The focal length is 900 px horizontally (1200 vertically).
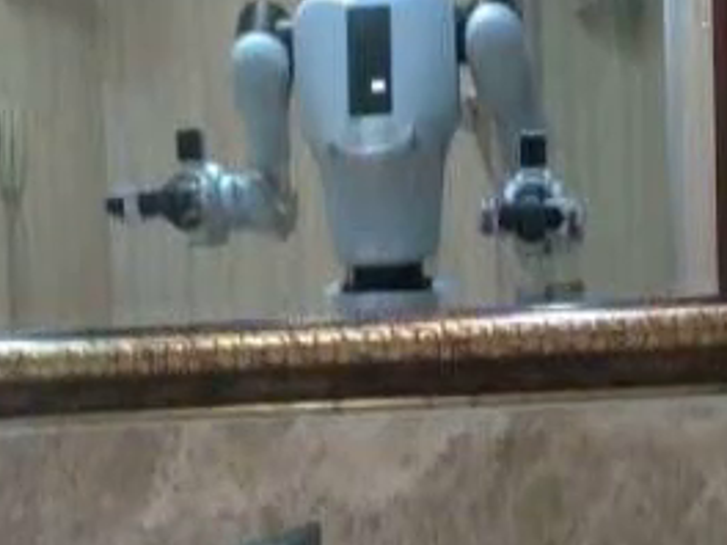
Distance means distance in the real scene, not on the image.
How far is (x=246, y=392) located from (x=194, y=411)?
4.6cm

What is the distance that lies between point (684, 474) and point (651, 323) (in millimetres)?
97

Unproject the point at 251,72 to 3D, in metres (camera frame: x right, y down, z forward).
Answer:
(-0.186, -0.258, 1.576)

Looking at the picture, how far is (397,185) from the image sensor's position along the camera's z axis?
59.74 inches

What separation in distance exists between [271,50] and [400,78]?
0.24 m

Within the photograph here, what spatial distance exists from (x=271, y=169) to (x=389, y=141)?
257 millimetres

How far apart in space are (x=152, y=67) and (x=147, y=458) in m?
2.53

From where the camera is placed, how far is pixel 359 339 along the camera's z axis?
0.69 meters

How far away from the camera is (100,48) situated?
3158 millimetres

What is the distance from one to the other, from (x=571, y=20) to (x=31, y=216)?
1.66 meters

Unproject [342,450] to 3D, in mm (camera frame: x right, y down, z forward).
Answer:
(-14, 105, 714)

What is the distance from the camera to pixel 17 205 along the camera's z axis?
2741 mm

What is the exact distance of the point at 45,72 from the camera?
2.88m

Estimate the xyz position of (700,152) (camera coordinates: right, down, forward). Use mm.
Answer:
(847, -226, 2150)

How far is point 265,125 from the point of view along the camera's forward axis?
63.41 inches

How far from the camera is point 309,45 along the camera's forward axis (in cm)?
153.2

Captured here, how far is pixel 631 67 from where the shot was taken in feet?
7.85

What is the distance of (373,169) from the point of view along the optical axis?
1504mm
